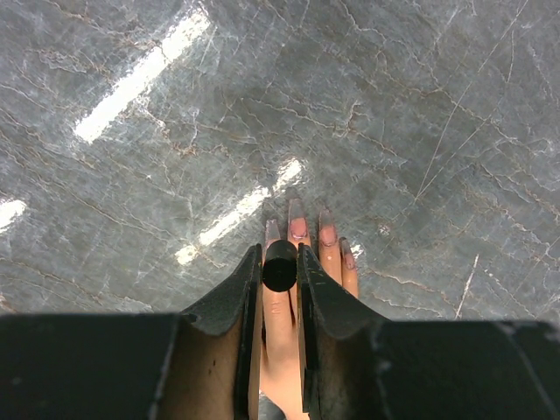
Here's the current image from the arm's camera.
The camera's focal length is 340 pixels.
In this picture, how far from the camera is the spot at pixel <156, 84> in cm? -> 17.3
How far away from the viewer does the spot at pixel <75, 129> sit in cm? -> 17.8
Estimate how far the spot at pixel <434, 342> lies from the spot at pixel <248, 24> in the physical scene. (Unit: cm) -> 17.1
